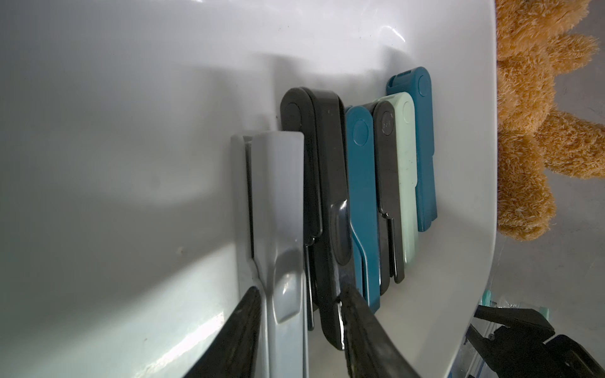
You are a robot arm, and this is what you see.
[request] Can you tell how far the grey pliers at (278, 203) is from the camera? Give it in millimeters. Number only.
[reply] 87
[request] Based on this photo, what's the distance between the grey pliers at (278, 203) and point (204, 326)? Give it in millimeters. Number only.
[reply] 74
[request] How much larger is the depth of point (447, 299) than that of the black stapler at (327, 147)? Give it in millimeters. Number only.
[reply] 60
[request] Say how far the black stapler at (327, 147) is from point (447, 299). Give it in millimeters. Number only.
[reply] 156
